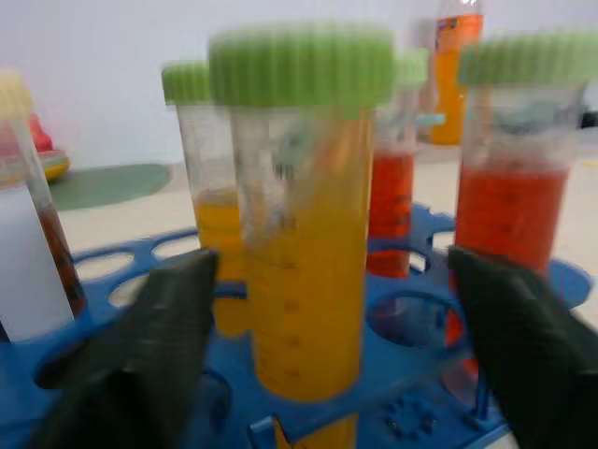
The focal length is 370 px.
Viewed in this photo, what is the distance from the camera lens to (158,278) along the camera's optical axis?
8.2 centimetres

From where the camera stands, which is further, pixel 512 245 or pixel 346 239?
pixel 512 245

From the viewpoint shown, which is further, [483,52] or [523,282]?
[483,52]

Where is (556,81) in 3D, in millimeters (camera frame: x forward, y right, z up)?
(90, 63, 35)

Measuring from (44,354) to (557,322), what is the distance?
0.132 metres

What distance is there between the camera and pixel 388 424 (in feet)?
0.412

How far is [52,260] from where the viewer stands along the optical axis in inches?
4.58

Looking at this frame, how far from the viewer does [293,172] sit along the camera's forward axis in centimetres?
7.4

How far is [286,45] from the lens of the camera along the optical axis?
63mm

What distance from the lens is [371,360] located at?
0.094 metres

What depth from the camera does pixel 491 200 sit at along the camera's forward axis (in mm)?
107

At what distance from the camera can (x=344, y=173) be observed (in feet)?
0.244

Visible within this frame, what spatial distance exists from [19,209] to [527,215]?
0.150 metres

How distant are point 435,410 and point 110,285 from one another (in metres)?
0.130

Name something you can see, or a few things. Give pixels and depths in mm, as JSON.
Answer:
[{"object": "orange tube", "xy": [300, 233], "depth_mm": 78}]

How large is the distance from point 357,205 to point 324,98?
0.079 feet

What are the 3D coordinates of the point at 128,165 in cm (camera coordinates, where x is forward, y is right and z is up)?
(57.0, -26.5, 9.4)
